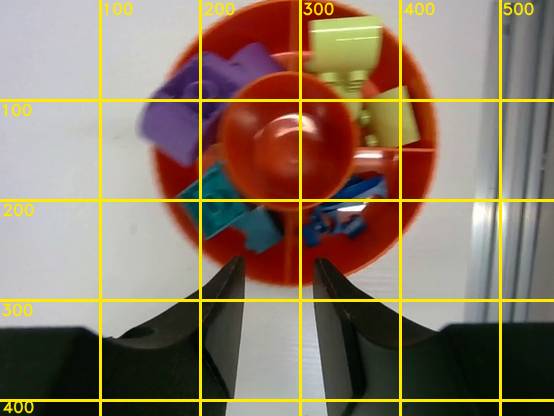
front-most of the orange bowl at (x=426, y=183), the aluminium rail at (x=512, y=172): orange bowl
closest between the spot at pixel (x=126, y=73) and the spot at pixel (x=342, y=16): spot at pixel (x=342, y=16)
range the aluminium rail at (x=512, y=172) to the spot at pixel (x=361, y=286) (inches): 6
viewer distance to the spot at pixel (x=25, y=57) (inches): 11
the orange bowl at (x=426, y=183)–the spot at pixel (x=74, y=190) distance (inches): 11
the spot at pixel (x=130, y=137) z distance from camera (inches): 11
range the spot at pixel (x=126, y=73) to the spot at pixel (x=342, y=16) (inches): 7
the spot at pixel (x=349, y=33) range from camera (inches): 6
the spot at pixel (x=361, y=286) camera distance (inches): 11
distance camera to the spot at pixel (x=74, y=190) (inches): 12
